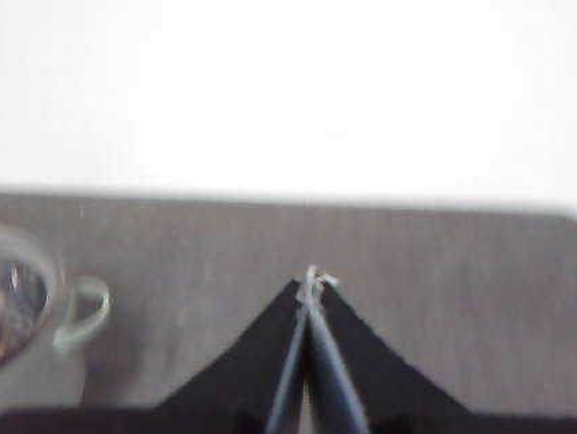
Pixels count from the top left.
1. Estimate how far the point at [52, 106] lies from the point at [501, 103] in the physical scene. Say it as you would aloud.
Sixty-two centimetres.
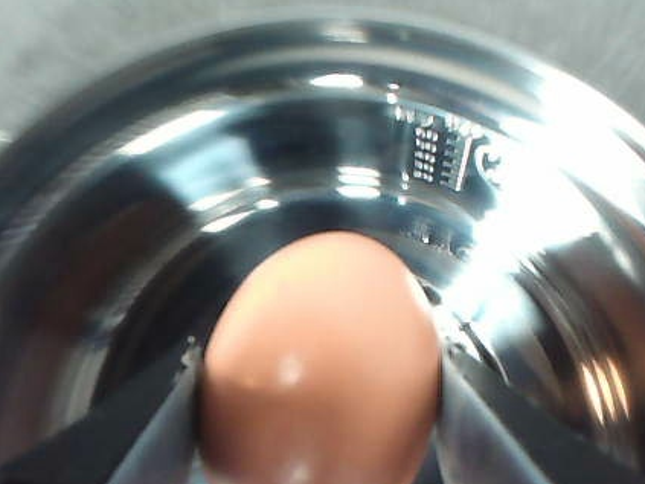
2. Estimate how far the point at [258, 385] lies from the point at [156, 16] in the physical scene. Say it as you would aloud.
Thirty centimetres.
